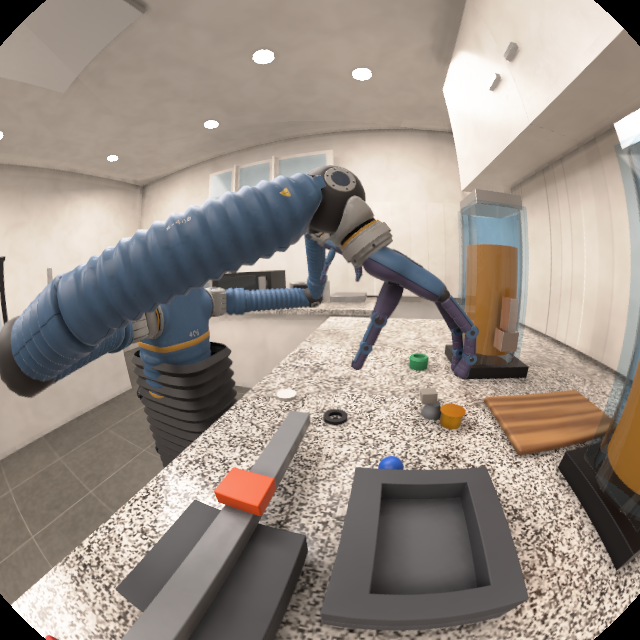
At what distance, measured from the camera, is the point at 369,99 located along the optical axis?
2043 mm

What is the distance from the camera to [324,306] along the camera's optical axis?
95.31 inches

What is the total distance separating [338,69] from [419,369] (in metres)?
2.637

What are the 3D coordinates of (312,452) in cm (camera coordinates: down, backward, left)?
(25.4, -44.2, 1.4)

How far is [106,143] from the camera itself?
1.931 meters

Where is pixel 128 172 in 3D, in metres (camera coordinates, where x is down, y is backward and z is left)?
(-2.565, -2.993, 3.330)

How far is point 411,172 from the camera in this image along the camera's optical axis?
2.760 metres

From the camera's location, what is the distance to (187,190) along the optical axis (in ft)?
11.630

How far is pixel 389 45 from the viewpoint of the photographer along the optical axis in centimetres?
115.5

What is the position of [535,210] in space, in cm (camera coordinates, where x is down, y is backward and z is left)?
(-67.1, -105.4, -132.0)

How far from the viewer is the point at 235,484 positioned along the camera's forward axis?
0.809ft

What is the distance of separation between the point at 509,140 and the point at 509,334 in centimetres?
97.1

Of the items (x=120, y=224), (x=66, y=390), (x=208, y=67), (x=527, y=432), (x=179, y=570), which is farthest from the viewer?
(x=120, y=224)

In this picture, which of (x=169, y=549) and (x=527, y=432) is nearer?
(x=169, y=549)

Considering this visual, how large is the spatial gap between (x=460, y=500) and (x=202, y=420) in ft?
2.770

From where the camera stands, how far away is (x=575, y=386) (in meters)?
0.515

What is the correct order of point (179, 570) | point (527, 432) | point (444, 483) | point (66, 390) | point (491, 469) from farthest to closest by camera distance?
point (66, 390)
point (527, 432)
point (491, 469)
point (444, 483)
point (179, 570)

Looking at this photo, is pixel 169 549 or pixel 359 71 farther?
pixel 359 71

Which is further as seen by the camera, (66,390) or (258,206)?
(66,390)

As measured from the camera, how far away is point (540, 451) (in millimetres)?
321

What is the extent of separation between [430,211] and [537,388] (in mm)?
2705

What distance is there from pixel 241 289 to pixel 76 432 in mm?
2235

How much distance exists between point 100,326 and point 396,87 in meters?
3.058
